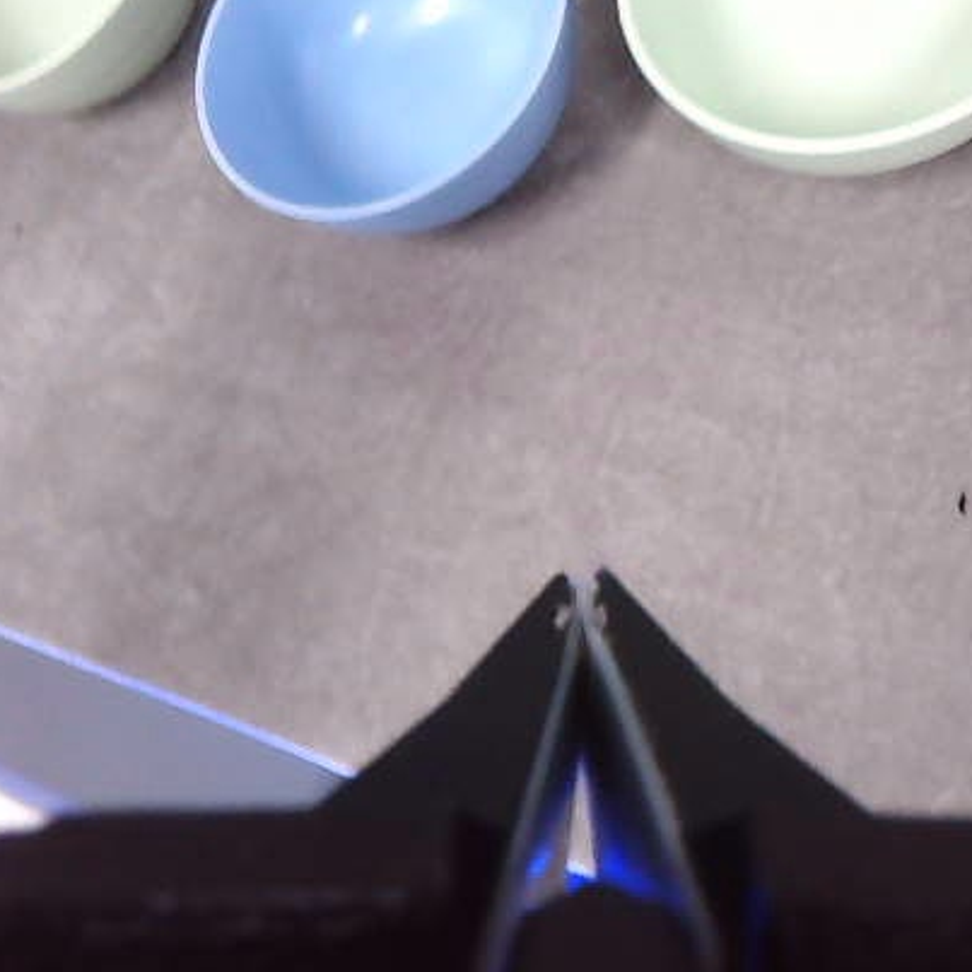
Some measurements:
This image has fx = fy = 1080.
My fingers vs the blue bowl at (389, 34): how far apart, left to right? 0.074m to the left.
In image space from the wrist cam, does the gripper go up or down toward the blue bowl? Up.
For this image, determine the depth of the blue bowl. Approximately 0.422m.
